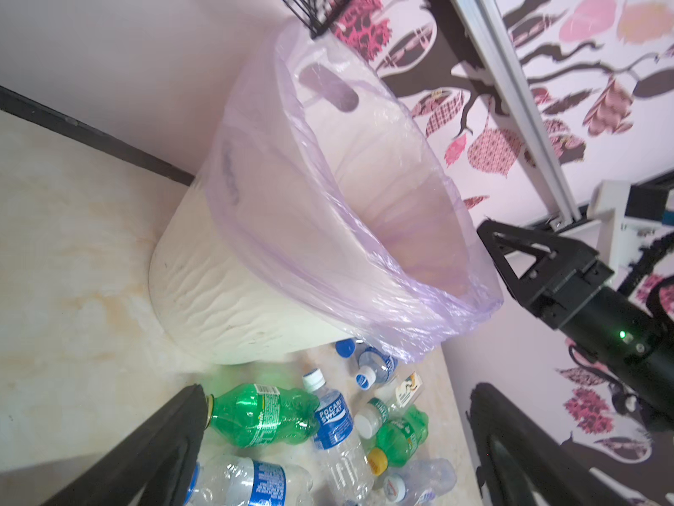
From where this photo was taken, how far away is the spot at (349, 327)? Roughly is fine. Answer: 20 cm
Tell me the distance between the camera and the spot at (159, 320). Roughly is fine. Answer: 34 cm
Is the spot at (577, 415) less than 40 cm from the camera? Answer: no
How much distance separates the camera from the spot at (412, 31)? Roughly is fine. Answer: 34 cm
